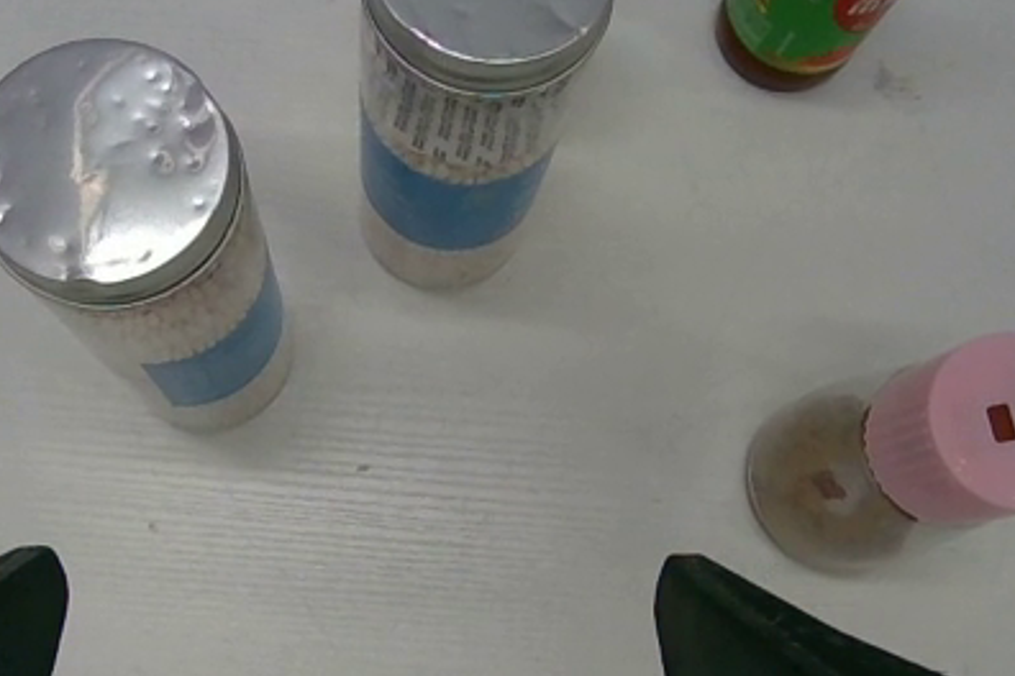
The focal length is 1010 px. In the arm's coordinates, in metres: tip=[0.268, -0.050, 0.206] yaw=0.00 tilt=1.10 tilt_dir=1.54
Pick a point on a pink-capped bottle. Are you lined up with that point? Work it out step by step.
Pink-capped bottle: at (959, 441)
Going straight down, the gripper lands at: (350, 629)
Error right in the image ≈ 0.150 m
Error up in the image ≈ 0.042 m
Image right, in the arm's axes = (cos(yaw), sin(yaw)) = (cos(0.00), sin(0.00)) = (1.000, 0.000)
Image up, in the arm's axes = (-sin(yaw), cos(yaw)) = (0.000, 1.000)
Move = error right × image right + error up × image up = 0.150 × (1.000, 0.000) + 0.042 × (0.000, 1.000) = (0.150, 0.042) m
Goal = tip + move = (0.268, -0.050) + (0.150, 0.042) = (0.418, -0.008) m
Length of the move = √(0.150² + 0.042²) = 0.156 m
Lined up (within 0.02 m)? 0.156 ≥ 0.02, so no
